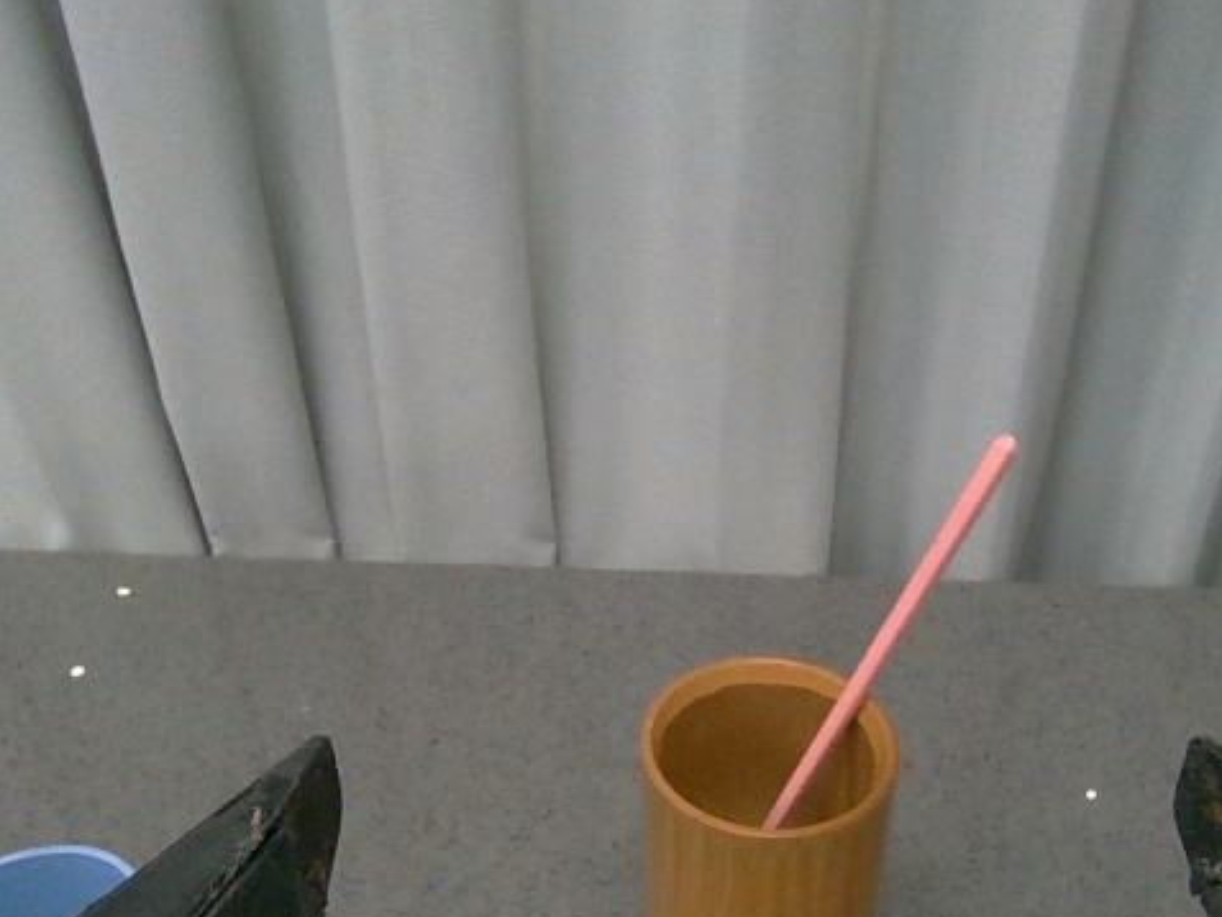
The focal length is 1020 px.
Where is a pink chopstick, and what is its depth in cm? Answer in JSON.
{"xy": [1002, 452], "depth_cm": 30.5}
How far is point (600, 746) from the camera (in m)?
0.503
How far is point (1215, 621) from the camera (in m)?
0.587
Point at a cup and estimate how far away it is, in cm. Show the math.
Location: (759, 913)
Edges: (646, 873), (879, 873)
Span in pixels = 879 - 646 = 233 px
True span ≈ 7.4 cm
Depth = focal length · true span / span in pixels = 1020 · 7.4 / 233 = 32.4 cm
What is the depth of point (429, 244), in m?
0.525
